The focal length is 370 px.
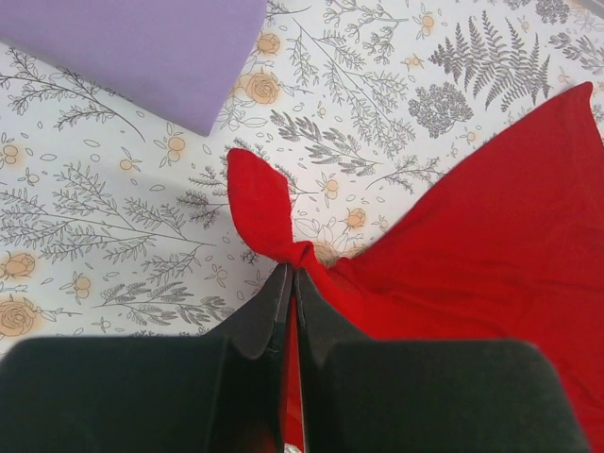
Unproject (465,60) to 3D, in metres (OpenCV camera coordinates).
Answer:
(0.175, -0.173, 0.375)

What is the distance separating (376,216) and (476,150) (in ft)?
0.442

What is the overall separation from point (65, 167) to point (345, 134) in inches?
9.16

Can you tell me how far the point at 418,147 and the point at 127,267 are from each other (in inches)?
11.23

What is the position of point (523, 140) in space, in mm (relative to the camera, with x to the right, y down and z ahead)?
(247, -97, 395)

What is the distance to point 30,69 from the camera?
0.883 ft

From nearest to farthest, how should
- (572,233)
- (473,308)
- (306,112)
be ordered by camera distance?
1. (306,112)
2. (473,308)
3. (572,233)

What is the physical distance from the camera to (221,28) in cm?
28.9

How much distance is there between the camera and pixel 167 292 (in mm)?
300

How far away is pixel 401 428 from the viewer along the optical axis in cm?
2.8

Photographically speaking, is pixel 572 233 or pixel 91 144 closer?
pixel 91 144

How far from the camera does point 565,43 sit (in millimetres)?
412

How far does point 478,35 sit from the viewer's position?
0.379 meters

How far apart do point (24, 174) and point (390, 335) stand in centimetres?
33.2

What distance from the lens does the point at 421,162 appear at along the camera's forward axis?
1.192 feet

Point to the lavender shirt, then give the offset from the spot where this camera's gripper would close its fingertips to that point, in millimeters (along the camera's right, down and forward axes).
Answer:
[133,47], offset (-118, -153, 122)

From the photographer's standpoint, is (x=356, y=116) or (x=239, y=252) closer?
(x=239, y=252)

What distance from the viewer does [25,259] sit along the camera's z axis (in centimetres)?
27.1
